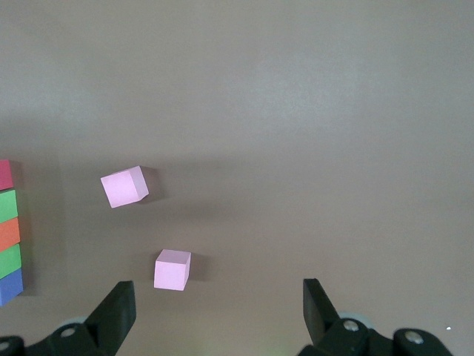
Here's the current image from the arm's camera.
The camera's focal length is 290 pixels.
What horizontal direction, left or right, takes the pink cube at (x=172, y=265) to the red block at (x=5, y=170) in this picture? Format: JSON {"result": "left"}
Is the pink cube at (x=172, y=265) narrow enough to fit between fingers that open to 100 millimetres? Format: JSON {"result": true}
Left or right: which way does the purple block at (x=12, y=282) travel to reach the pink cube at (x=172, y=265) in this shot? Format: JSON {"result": "right"}
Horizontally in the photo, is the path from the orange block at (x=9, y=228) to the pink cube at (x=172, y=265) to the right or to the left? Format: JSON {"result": "right"}
